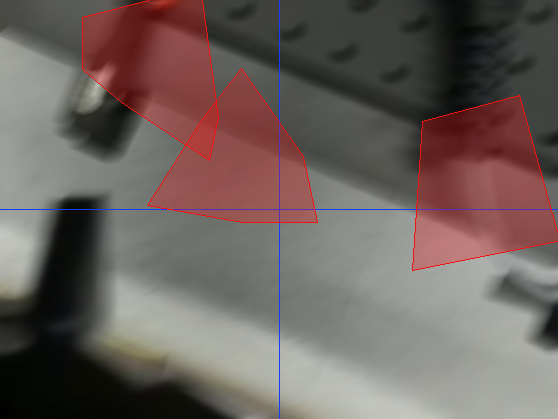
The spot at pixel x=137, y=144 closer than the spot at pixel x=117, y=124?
no

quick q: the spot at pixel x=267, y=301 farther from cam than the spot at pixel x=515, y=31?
yes

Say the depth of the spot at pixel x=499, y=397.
The camera is 121.5 cm from the spot at pixel x=499, y=397.

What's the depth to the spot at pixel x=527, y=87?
48.3 cm, roughly.

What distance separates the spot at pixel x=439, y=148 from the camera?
It's 49.3 cm away.

